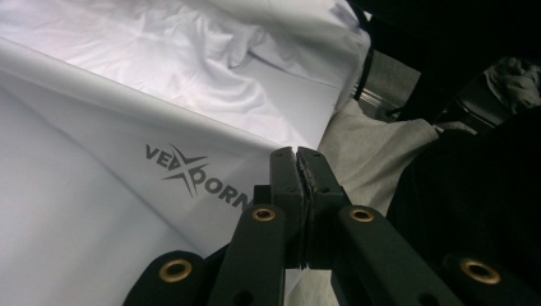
What's the straight distance from the spot at (400, 211) over to the grey printed logo located at (194, 176)?
roughly 205 millimeters
What's the straight distance from the spot at (521, 73) over to the spot at (78, 250)?
roughly 1177 millimeters
What's the straight distance from the spot at (84, 204) over to the spot at (203, 36)?
roughly 150 millimeters
